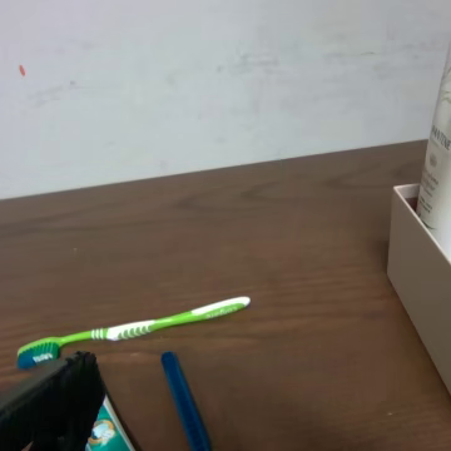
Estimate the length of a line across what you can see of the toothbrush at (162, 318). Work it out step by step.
True size ≈ 18.1 cm
Opposite edges: (17, 358), (244, 297)
Size in the image = √((244 - 17)² + (358 - 297)²) = 235 px
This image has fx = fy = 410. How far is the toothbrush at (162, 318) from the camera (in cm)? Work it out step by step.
Depth = focal length · true size / size in the image = 410 · 18.1 / 235 = 31.6 cm
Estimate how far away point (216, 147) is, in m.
0.596
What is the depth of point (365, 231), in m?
0.441
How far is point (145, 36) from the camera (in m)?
0.507
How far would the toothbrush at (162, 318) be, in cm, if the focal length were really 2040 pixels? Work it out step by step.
Depth = focal length · true size / size in the image = 2040 · 18.1 / 235 = 157.1 cm
